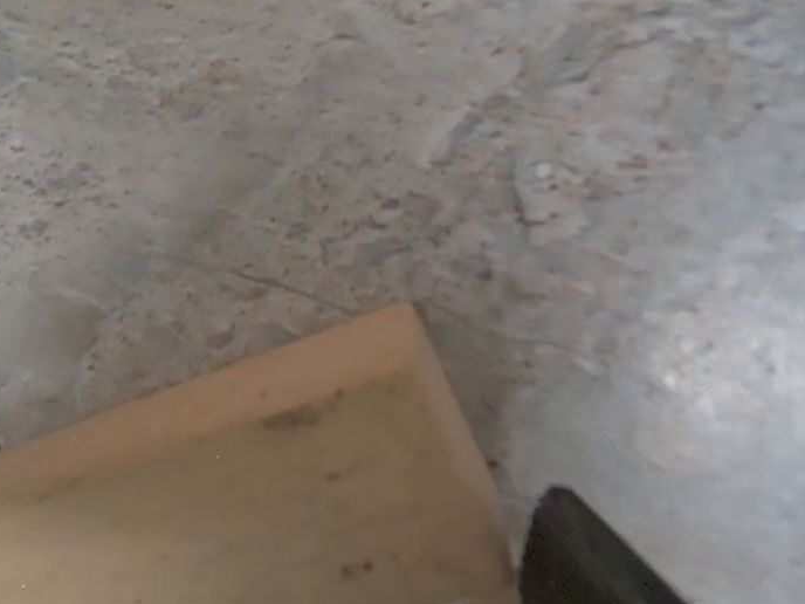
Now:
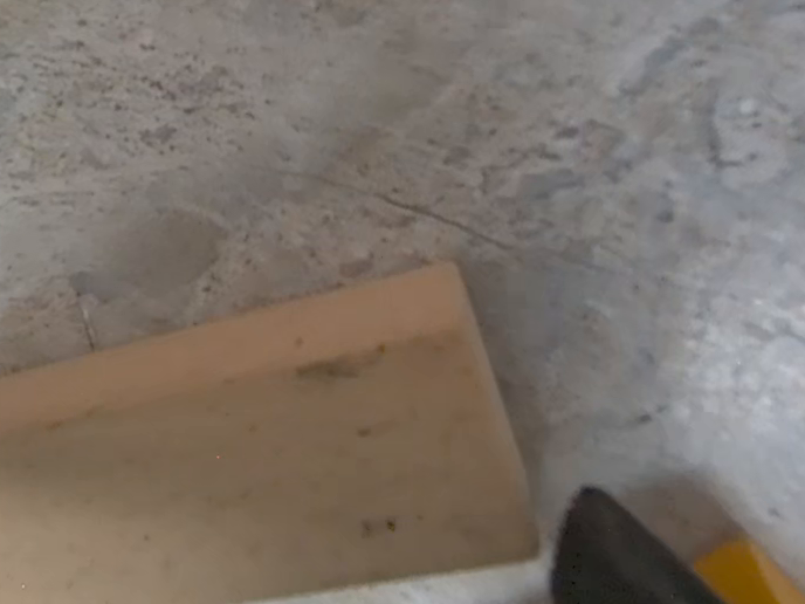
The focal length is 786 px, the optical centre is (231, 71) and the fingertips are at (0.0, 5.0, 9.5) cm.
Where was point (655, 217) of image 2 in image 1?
[477, 275]
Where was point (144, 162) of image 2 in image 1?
[24, 253]
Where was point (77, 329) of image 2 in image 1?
out of view
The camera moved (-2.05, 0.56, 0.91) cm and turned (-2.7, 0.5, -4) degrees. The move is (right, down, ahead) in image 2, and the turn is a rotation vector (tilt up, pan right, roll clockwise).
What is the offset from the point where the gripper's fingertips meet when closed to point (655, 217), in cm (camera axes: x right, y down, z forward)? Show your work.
In image 1: (477, 275)
Lens distortion: small
Without the rotation = (477, 275) rotated by (2.7, -0.5, 4) degrees = (453, 252)
Disparity in x = 453 - 655 = -202 px
Pixels from centre = 453 - 231 = 222 px
Depth = (focal length * move right - pixels from centre * move ahead) / disparity = (786 * (-2.05) - 222 * 0.91) / (-202) = (-1611.3 - 202.02) / (-202) = -1813.32 / (-202) = 9.0 cm
Right of the camera = (x - centre x) * depth / focal length = (655 - 231) * 9.0 / 786 = 4.9 cm
Down from the camera = (y - centre y) * depth / focal length = (217 - 71) * 9.0 / 786 = 1.7 cm
Offset = (right, down, depth) - fingertips = (4.9, 1.7, 9.0) - (0.0, 5.0, 9.5) = (4.9, -3.3, -0.5) cm
Between the fingers? no
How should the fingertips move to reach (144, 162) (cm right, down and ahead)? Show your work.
In image 1: (24, 253)
Lens distortion: small
Without the rotation = (24, 253) rotated by (2.7, -0.5, 4) degrees = (8, 200)
Disparity in x = 8 - 144 = -136 px
Pixels from centre = 8 - 231 = -223 px
Depth = (focal length * move right - pixels from centre * move ahead) / disparity = (786 * (-2.05) - (-223) * 0.91) / (-136) = (-1611.3 - (-202.93)) / (-136) = -1408.37 / (-136) = 10.4 cm
Right of the camera = (x - centre x) * depth / focal length = (144 - 231) * 10.4 / 786 = -1.2 cm
Down from the camera = (y - centre y) * depth / focal length = (162 - 71) * 10.4 / 786 = 1.2 cm
Offset = (right, down, depth) - fingertips = (-1.2, 1.2, 10.4) - (0.0, 5.0, 9.5) = (-1.2, -3.8, 0.9) cm
Between the fingers? no
